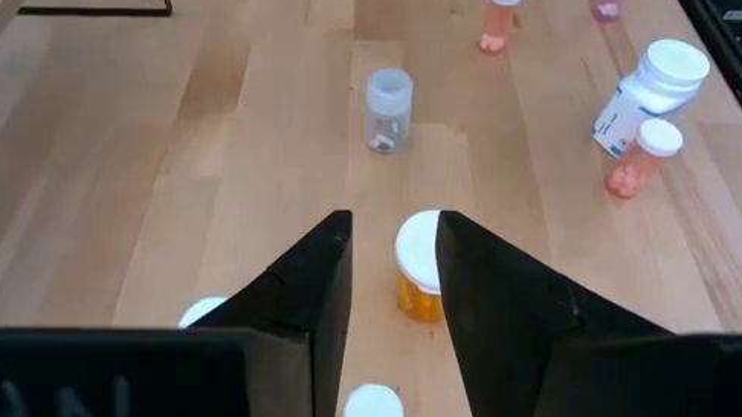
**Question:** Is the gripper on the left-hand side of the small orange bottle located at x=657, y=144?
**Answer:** yes

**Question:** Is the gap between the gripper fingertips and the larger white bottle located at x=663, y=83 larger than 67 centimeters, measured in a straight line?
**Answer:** no

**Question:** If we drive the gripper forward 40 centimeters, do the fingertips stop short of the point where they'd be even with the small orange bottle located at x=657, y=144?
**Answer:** no

